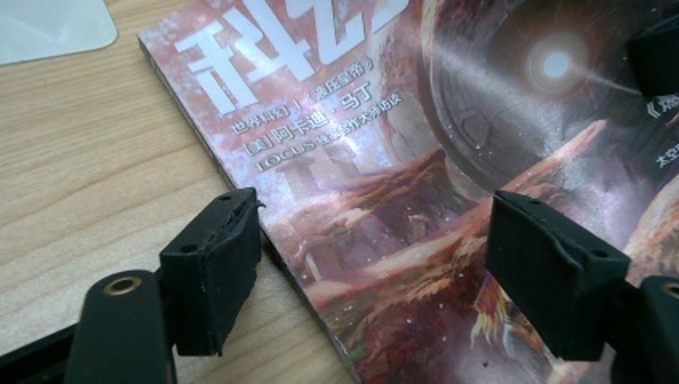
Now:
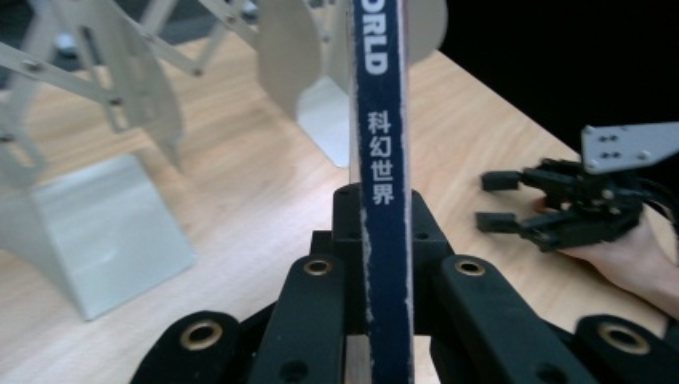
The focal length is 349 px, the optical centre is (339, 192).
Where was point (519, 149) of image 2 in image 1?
out of view
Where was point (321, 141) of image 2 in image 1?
out of view
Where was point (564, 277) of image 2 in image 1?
out of view
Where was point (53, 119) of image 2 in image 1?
out of view
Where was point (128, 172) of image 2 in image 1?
out of view
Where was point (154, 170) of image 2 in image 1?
out of view
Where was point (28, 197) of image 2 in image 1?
out of view
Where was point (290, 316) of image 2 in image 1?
on the gripper
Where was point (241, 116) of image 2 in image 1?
out of view
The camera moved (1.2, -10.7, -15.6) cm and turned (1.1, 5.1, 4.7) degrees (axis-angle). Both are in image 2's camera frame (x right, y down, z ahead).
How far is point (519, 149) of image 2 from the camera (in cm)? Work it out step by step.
Match in image 1: out of view, so can't triangulate
Depth by eye ≈ 45.4 cm
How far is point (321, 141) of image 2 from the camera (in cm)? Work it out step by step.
Match in image 1: out of view, so can't triangulate
Depth by eye ≈ 39.0 cm
